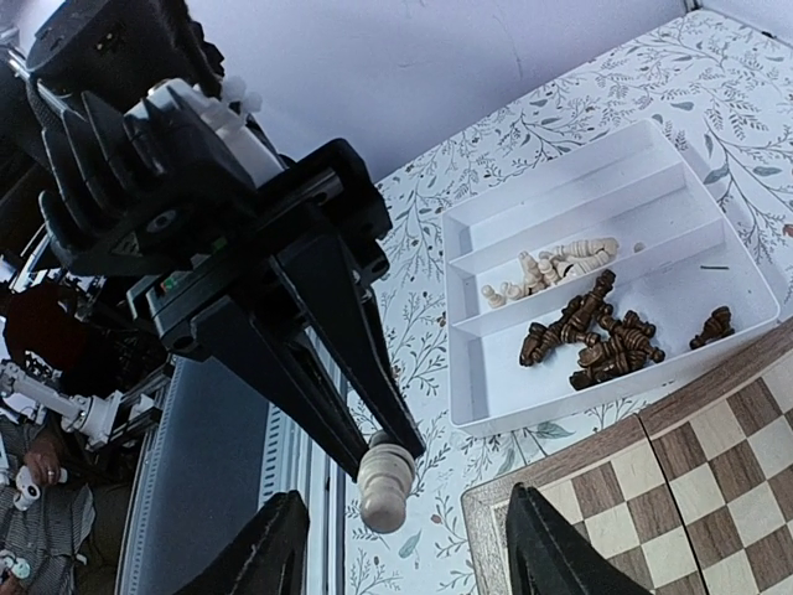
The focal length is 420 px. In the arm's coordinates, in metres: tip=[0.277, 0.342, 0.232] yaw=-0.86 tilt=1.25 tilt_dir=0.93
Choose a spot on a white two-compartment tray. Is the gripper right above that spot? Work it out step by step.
White two-compartment tray: pixel (642, 182)
Where the gripper would land: (403, 510)
Gap right in the picture ~ 0.146 m
Gap up in the picture ~ 0.280 m
Picture right, in the arm's axes = (cos(yaw), sin(yaw)) = (cos(-0.86), sin(-0.86)) = (0.652, -0.758)
Picture up, in the arm's axes = (-sin(yaw), cos(yaw)) = (0.758, 0.652)
Move = gap right * picture right + gap up * picture up = 0.146 * (0.652, -0.758) + 0.280 * (0.758, 0.652) = (0.307, 0.072) m
Target = tip + move = (0.277, 0.342) + (0.307, 0.072) = (0.584, 0.414) m
Distance to move = sqrt(0.307**2 + 0.072**2) = 0.315 m
Lined up (within 0.02 m)? 0.315 >= 0.02, so no
